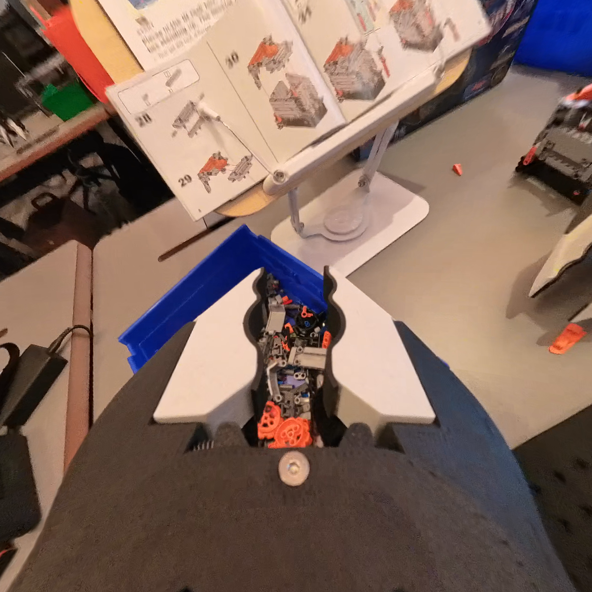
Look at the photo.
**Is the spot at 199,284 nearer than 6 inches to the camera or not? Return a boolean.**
false

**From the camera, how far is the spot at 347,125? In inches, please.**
9.6 inches

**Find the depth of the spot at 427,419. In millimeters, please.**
62 millimeters

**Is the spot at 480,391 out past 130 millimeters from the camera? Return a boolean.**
true

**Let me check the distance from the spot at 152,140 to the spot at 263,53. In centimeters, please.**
12.5 centimeters

